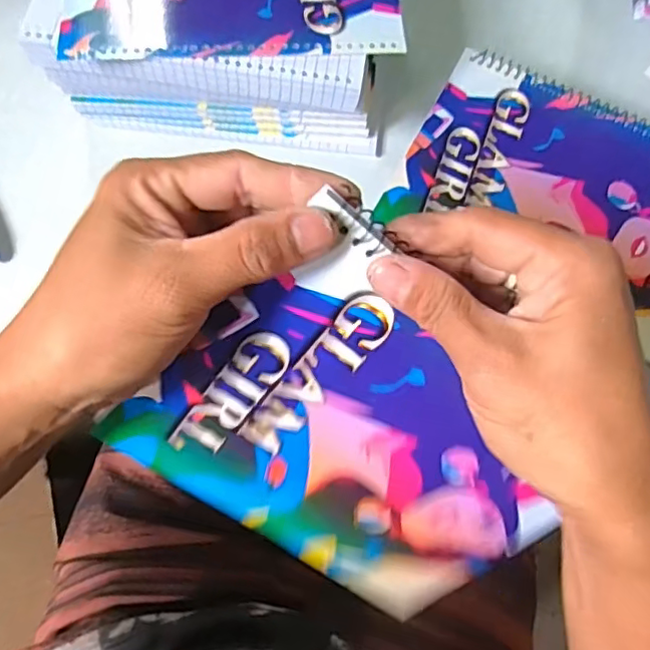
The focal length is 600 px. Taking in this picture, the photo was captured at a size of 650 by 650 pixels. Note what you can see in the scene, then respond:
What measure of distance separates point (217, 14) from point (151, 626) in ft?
1.283

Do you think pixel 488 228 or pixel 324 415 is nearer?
pixel 488 228

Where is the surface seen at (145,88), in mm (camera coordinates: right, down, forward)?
(-113, -149, 378)

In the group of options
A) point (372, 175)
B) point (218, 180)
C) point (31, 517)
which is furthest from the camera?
point (31, 517)

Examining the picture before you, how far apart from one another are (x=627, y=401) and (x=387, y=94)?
1.057 ft

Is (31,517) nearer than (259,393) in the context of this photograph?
No

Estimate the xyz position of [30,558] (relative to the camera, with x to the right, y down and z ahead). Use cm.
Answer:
(-25.9, 20.5, 52.5)

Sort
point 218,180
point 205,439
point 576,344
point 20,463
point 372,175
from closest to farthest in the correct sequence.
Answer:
point 576,344
point 218,180
point 20,463
point 205,439
point 372,175

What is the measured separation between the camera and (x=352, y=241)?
0.206 meters

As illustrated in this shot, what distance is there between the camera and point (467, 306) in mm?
197

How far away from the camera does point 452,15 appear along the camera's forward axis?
1.483ft

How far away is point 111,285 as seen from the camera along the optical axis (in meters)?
0.187

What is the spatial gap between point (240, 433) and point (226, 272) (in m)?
0.094

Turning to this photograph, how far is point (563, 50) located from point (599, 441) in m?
0.378

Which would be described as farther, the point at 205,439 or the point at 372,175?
the point at 372,175

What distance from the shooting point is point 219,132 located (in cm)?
41.6

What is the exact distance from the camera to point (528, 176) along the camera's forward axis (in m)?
0.382

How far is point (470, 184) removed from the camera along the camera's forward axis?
38.1cm

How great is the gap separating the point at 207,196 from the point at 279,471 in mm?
132

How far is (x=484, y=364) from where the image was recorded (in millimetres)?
186

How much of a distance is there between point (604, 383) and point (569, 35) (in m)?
0.378

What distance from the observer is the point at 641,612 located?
0.644 ft

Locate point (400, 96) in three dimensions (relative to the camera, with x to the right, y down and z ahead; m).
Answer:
(0.055, -0.166, 0.434)
